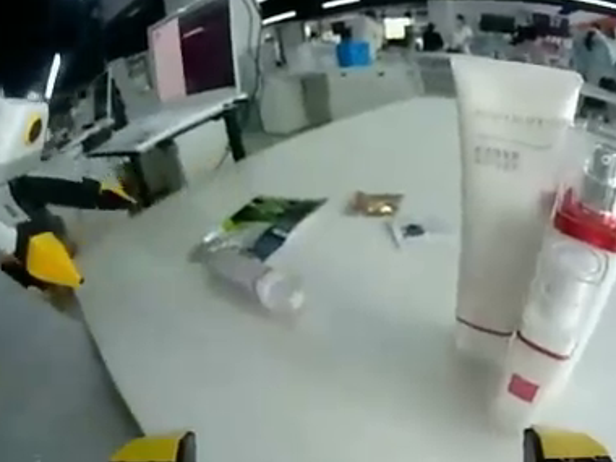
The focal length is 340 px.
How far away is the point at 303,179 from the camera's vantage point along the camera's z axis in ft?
1.809

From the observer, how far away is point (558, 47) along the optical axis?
9.957 ft

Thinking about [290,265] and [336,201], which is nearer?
[290,265]

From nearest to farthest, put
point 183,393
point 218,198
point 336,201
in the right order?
1. point 183,393
2. point 336,201
3. point 218,198

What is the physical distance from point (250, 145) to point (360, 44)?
4.994 feet

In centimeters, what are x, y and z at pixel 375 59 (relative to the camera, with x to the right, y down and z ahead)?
(57.1, -166.1, 294.7)

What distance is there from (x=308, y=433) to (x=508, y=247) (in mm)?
160

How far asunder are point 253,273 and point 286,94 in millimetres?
3542

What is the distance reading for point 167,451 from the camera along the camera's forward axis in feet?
0.280

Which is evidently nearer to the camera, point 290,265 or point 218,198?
point 290,265

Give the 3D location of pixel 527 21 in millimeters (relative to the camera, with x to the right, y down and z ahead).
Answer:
(2843, -3129, 3438)

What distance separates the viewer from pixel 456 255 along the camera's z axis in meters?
0.309

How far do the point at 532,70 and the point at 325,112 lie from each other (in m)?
3.583

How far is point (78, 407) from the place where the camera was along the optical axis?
220mm

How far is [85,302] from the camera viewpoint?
1.216ft

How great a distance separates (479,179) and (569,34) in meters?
5.162

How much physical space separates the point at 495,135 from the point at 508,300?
9.2 centimetres

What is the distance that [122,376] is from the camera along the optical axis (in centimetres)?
25.2

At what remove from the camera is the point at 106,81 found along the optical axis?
121.5 cm

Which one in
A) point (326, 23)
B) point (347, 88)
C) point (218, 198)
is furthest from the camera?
point (326, 23)

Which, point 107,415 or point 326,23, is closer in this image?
point 107,415

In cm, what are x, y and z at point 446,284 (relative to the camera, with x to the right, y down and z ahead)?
(11.9, 4.5, 27.7)

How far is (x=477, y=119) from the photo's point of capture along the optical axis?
14.3 cm
